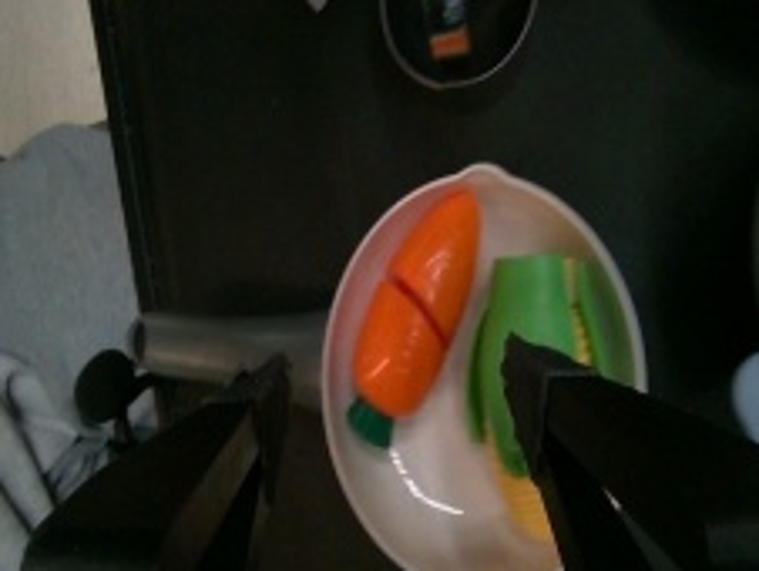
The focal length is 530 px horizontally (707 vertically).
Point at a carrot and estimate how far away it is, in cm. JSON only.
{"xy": [411, 320], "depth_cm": 21.1}
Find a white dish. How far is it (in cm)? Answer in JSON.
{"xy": [431, 502], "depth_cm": 22.7}
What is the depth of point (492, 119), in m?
0.231
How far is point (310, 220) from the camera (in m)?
0.255
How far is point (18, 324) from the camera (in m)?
0.450
